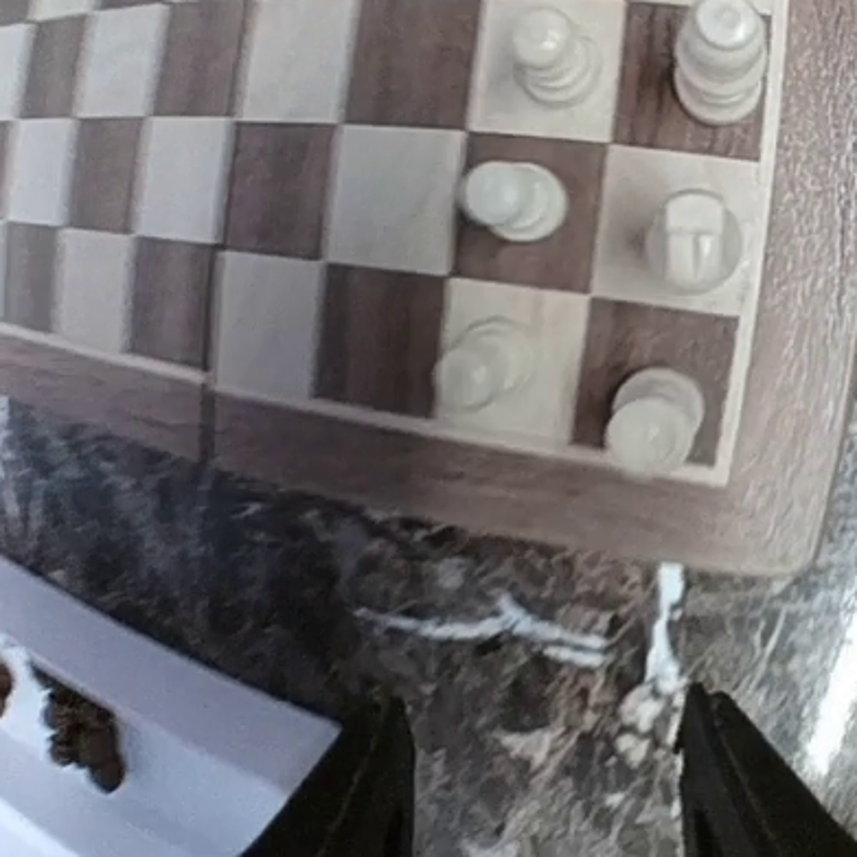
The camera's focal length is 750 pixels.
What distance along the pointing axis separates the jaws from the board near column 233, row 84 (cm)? Approximately 11.0 cm
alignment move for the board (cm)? 7.4 cm to the left; 7.5 cm up
